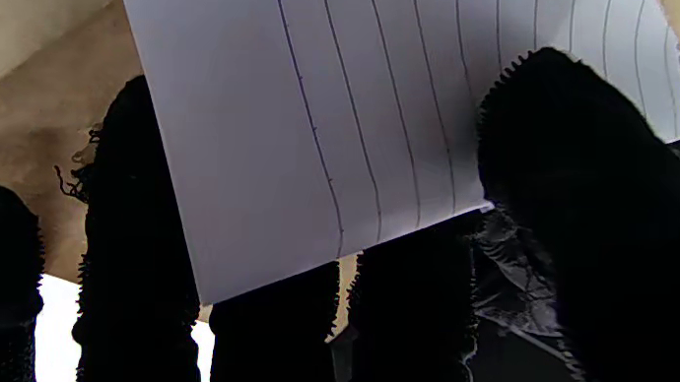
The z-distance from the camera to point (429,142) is 10 cm.
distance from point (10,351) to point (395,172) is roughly 7 cm
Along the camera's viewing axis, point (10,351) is 9 cm out.
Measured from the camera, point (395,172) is 10 cm away.
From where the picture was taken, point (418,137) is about 10 cm away.
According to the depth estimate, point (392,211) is 10 cm from the camera.
